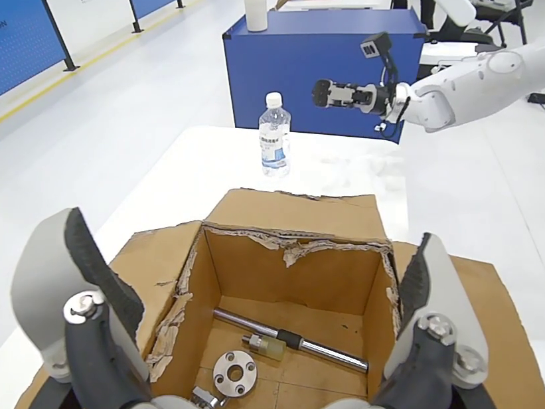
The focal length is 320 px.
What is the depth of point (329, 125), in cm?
112.4
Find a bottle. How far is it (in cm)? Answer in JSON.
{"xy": [275, 124], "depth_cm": 64.6}
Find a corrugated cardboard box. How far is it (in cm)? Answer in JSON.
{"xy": [313, 267], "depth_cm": 40.7}
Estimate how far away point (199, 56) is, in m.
3.26
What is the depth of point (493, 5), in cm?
239.4
